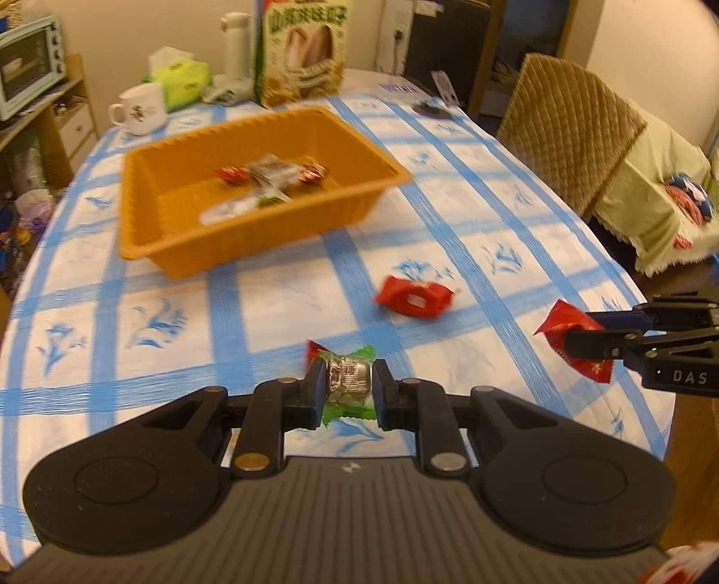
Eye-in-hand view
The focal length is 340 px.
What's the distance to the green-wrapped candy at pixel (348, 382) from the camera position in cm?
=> Approximately 13.5 centimeters.
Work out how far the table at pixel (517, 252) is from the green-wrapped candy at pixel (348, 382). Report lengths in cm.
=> Approximately 31.2 centimeters.
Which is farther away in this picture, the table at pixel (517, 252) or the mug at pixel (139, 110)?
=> The mug.
